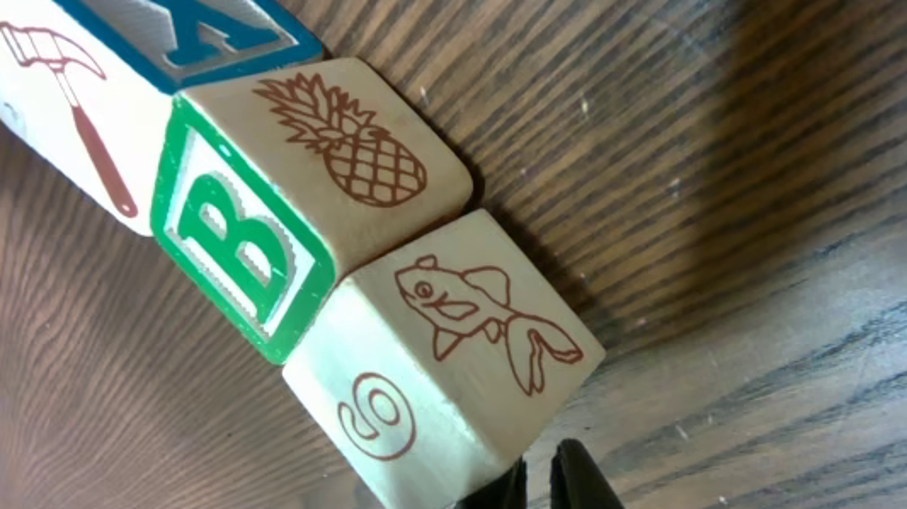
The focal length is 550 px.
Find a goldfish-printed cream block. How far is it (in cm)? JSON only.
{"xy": [443, 360], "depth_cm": 7.1}
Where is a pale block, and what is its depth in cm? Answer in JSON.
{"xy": [121, 31], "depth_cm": 7.1}
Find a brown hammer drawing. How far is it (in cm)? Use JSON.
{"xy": [38, 45], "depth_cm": 7.3}
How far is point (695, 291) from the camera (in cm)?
8.8
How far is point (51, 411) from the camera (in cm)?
25.6
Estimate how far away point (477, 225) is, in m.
0.09
